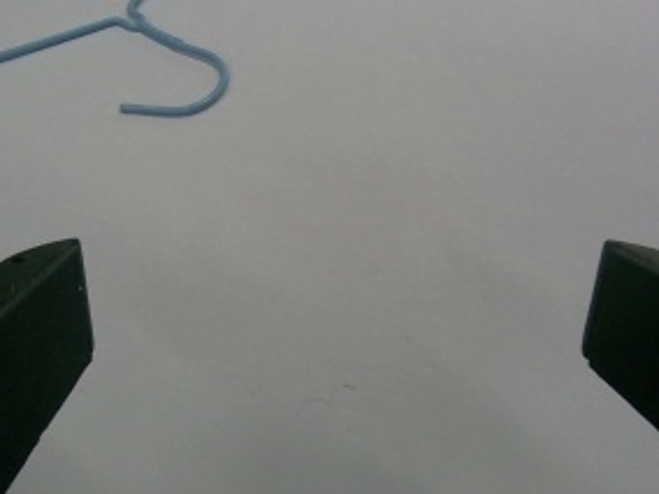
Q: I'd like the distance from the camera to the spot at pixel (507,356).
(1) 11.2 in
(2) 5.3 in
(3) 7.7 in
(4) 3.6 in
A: 3
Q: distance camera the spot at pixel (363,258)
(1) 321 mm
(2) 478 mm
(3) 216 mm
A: 3
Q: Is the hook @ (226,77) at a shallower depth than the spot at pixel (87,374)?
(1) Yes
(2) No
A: 2
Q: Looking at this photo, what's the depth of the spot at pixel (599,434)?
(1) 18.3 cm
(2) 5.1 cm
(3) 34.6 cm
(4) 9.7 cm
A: 1
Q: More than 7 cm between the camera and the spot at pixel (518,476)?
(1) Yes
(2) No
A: 1
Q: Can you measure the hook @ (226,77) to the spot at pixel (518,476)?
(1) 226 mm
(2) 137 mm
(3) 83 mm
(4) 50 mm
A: 1
